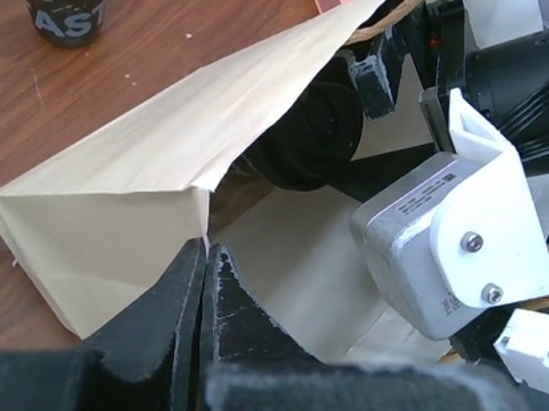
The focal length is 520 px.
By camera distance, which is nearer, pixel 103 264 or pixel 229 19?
pixel 103 264

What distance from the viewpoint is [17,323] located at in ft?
1.223

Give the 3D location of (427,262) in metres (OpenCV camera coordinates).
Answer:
(0.041, 0.015, 0.146)

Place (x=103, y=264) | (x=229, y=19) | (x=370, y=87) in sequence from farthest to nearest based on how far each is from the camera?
(x=229, y=19) → (x=103, y=264) → (x=370, y=87)

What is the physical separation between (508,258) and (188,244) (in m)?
0.089

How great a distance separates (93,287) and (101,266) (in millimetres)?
23

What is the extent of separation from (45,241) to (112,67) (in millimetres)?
285

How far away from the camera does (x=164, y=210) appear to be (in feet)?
0.499

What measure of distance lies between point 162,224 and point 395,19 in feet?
0.371

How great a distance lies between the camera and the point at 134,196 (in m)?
0.161

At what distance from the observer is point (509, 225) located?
0.483 ft

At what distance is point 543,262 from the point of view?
0.153 m

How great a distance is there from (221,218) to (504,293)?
289mm

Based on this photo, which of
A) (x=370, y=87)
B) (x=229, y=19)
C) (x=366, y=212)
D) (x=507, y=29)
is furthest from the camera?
(x=229, y=19)

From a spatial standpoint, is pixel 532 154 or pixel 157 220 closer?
pixel 157 220

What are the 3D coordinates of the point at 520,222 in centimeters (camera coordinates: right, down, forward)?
(6.8, 0.5, 14.8)

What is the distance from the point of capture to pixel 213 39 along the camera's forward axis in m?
0.525

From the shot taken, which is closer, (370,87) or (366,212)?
(366,212)

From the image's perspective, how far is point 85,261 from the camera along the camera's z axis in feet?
0.714

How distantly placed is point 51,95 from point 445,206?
407 millimetres

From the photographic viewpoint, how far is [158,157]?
17.1 centimetres

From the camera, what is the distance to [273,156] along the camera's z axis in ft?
0.993

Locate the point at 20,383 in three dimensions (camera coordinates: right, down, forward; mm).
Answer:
(-16, 11, 32)
